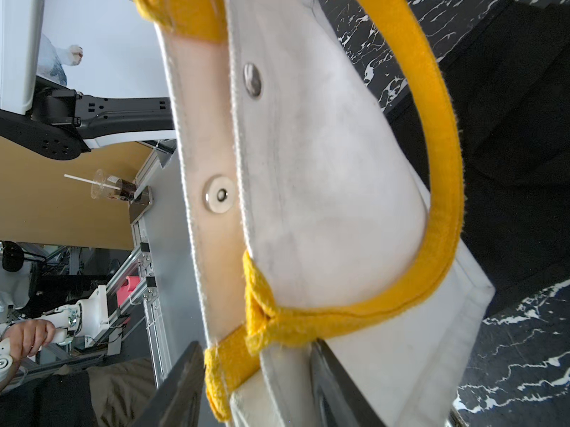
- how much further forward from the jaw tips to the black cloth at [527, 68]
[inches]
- 9.8 in.
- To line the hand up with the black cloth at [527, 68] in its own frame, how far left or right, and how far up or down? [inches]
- Right by 11.8 in / up by 4.2 in.
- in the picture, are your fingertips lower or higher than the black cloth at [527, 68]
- Lower.
